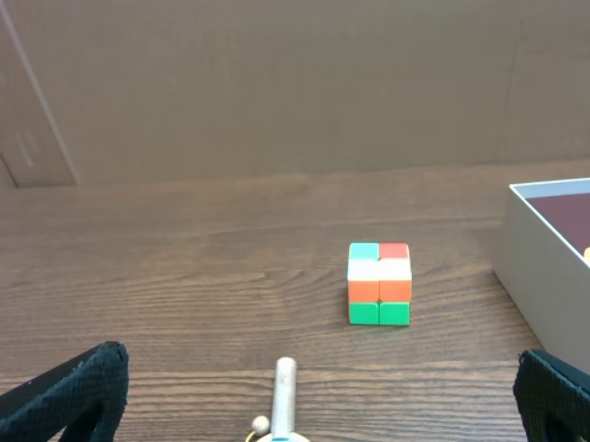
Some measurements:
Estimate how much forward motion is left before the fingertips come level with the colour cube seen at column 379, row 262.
That'd be 20.3 centimetres.
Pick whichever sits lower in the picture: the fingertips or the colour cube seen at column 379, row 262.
In the picture, the fingertips appear lower than the colour cube seen at column 379, row 262.
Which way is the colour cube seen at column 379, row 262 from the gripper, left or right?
The answer is right.
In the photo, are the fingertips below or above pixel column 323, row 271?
In the photo, the fingertips are below pixel column 323, row 271.
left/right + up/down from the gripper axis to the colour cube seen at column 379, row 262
You'd move 4.3 centimetres right and 9.8 centimetres down.
